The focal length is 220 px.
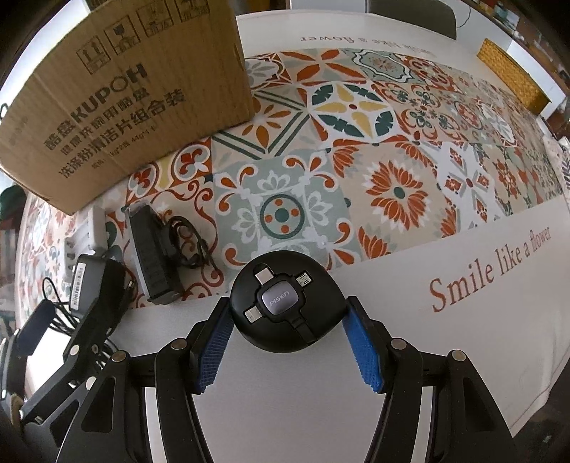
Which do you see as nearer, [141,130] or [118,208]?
[141,130]

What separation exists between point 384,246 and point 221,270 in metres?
0.111

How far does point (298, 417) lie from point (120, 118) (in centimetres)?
24.3

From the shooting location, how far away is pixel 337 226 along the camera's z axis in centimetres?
14.5

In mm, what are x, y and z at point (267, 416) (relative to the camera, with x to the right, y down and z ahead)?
(-14, 115, 114)

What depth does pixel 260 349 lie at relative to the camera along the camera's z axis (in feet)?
0.415

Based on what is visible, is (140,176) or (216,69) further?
(140,176)

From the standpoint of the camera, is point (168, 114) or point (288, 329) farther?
point (168, 114)

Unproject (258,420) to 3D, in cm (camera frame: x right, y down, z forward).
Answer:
(-2.0, 11.9, 11.3)

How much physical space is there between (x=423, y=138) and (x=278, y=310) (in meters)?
0.201

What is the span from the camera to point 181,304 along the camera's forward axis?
135 mm

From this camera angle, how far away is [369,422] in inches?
4.27

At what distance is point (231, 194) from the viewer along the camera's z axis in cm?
15.4

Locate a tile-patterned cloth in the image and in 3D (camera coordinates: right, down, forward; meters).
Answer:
(392, 171), at (0.083, -0.059, 0.155)

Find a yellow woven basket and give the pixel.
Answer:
[509,74]

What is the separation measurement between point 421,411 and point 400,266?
0.386 feet

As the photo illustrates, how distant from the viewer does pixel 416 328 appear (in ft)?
0.409

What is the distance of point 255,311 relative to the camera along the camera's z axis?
4.07 inches

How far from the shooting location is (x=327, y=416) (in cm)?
11.2
